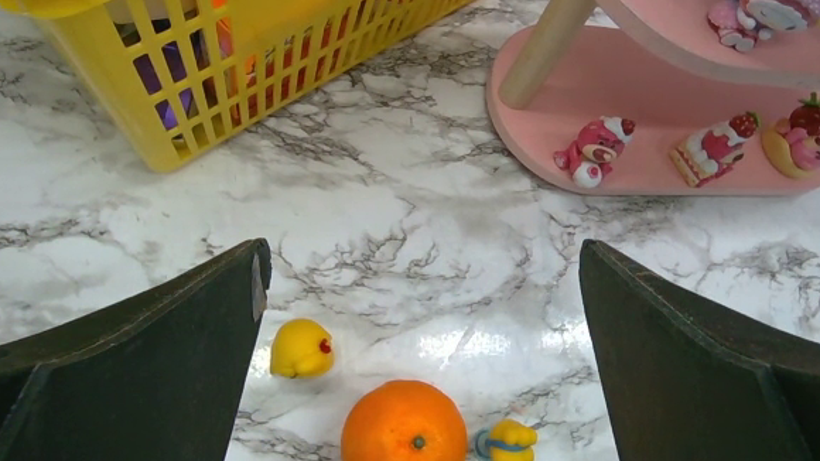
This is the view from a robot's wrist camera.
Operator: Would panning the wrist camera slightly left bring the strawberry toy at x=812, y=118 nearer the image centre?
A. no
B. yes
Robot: A
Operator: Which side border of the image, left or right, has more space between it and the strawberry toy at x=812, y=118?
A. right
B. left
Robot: B
